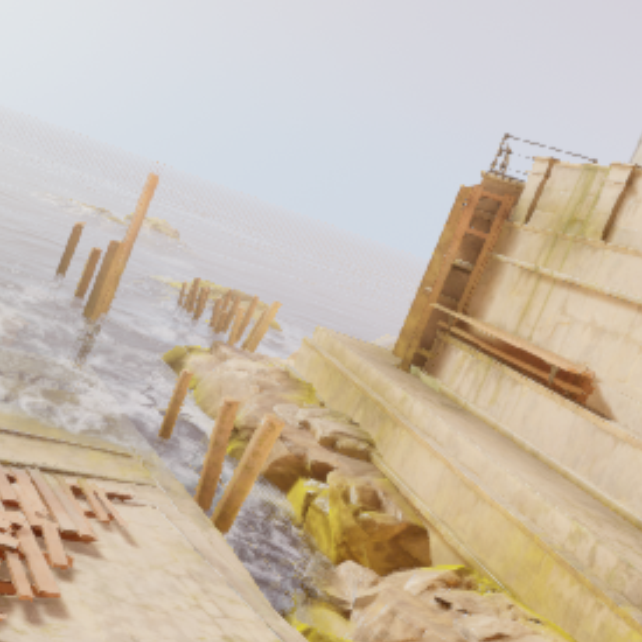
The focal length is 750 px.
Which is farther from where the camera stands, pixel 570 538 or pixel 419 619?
pixel 570 538

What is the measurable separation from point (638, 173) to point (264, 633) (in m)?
11.2

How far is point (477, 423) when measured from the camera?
16.1 metres

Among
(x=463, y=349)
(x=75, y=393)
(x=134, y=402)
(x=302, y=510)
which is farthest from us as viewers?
(x=134, y=402)

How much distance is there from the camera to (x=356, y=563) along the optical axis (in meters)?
13.6

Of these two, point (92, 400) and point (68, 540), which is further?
point (92, 400)

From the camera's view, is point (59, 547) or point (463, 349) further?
point (463, 349)

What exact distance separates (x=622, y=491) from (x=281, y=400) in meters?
7.12

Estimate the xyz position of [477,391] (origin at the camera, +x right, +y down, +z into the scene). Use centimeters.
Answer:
(311, 144, 1723)

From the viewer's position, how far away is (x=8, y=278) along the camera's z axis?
92.1 feet

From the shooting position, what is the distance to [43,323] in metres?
24.1

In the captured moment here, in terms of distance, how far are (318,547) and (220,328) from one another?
14918 mm

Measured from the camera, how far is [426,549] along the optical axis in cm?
1397

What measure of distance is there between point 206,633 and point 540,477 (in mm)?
7080

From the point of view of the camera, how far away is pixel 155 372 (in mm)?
22141

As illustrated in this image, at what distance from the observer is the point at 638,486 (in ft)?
43.5

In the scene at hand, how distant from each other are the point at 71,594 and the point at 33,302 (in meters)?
20.1

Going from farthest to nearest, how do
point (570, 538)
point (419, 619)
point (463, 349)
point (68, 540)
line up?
point (463, 349)
point (570, 538)
point (419, 619)
point (68, 540)

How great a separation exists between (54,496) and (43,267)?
81.1 feet

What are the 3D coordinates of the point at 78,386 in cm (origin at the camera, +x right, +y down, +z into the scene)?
(-587, 158, 1725)

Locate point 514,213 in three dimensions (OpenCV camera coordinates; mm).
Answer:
(4182, -2511, 18276)

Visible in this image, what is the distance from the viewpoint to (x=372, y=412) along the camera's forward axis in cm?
1688

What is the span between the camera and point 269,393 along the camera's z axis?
58.9ft
